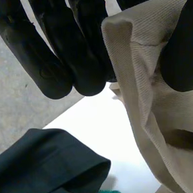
Q: Is pixel (89,27) nearer to the point the photo was taken from than the dark garment seen at (5,183)? True or false?
A: true
Q: Is pixel (126,167) nearer to the point the photo was taken from than pixel (24,145)? True or false?
A: false
Q: Is pixel (143,165) nearer to the point the photo was taken from than pixel (110,126)? True or false?
A: true
Q: Find the depth of pixel (96,156).
A: 292 mm
